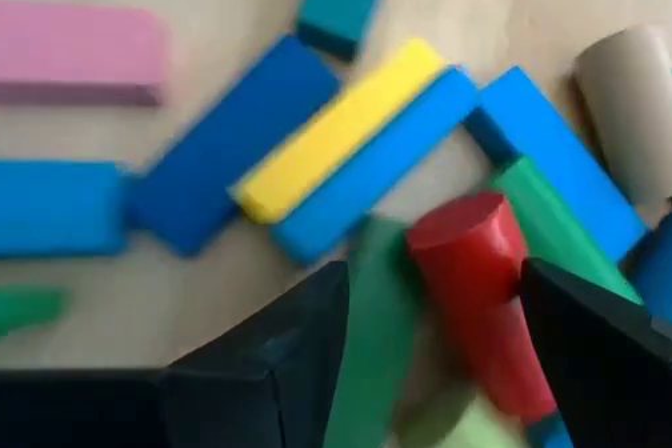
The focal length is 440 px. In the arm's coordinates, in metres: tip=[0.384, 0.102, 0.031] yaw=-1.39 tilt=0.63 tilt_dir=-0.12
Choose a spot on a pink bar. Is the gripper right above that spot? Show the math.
Pink bar: at (52, 54)
Going straight down, the gripper lands at: (425, 289)
Offset right in the image ~ -0.104 m
Offset up in the image ~ 0.065 m
Image right, in the arm's axes = (cos(yaw), sin(yaw)) = (cos(-1.39), sin(-1.39)) = (0.180, -0.984)
Image up, in the arm's axes = (-sin(yaw), cos(yaw)) = (0.984, 0.180)
Move = offset right * image right + offset up * image up = -0.104 * (0.180, -0.984) + 0.065 * (0.984, 0.180) = (0.045, 0.114) m
Goal = tip + move = (0.384, 0.102) + (0.045, 0.114) = (0.429, 0.216) m
Distance to move = sqrt(0.045**2 + 0.114**2) = 0.123 m
Lined up (within 0.02 m)? 0.123 >= 0.02, so no
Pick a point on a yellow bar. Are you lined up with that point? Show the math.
Yellow bar: at (299, 166)
Going straight down, the gripper lands at: (425, 289)
Offset right in the image ~ -0.034 m
Offset up in the image ~ 0.034 m
Image right, in the arm's axes = (cos(yaw), sin(yaw)) = (cos(-1.39), sin(-1.39)) = (0.180, -0.984)
Image up, in the arm's axes = (-sin(yaw), cos(yaw)) = (0.984, 0.180)
Move = offset right * image right + offset up * image up = -0.034 * (0.180, -0.984) + 0.034 * (0.984, 0.180) = (0.027, 0.040) m
Goal = tip + move = (0.384, 0.102) + (0.027, 0.040) = (0.411, 0.142) m
Distance to move = sqrt(0.027**2 + 0.040**2) = 0.048 m
Lined up (within 0.02 m)? 0.048 >= 0.02, so no
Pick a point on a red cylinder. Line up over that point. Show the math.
Red cylinder: at (464, 239)
Going straight down, the gripper lands at: (425, 289)
Offset right in the image ~ 0.006 m
Offset up in the image ~ 0.011 m
Image right, in the arm's axes = (cos(yaw), sin(yaw)) = (cos(-1.39), sin(-1.39)) = (0.180, -0.984)
Image up, in the arm's axes = (-sin(yaw), cos(yaw)) = (0.984, 0.180)
Move = offset right * image right + offset up * image up = 0.006 * (0.180, -0.984) + 0.011 * (0.984, 0.180) = (0.012, -0.004) m
Goal = tip + move = (0.384, 0.102) + (0.012, -0.004) = (0.396, 0.098) m
Distance to move = sqrt(0.012**2 + (-0.004)**2) = 0.013 m
Lined up to begin with (within 0.02 m)? 0.013 < 0.02, so yes
